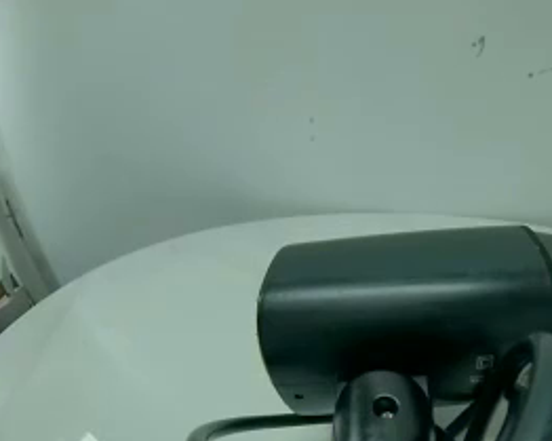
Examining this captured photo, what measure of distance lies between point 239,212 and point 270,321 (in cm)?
56.4

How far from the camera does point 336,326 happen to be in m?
0.102

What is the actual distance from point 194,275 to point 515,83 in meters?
0.467

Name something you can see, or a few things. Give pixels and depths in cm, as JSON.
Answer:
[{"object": "black hair dryer", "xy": [416, 309], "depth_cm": 9.3}]

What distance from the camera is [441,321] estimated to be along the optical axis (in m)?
0.089

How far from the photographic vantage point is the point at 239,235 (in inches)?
21.47

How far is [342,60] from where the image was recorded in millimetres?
437

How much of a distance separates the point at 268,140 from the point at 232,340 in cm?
36.4

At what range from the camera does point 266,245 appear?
472 millimetres

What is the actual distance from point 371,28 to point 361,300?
16.29 inches

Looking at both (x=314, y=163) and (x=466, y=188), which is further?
(x=314, y=163)

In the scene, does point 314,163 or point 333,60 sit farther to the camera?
point 314,163

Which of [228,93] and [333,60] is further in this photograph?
[228,93]

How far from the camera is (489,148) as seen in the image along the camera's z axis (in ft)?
1.105

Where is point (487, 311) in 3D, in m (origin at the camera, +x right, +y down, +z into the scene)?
(0.067, 0.027, 0.084)

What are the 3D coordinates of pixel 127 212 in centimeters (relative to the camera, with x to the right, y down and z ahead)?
(-43.6, -3.8, 98.7)

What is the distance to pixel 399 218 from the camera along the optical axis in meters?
0.431

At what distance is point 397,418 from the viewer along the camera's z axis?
0.076 metres
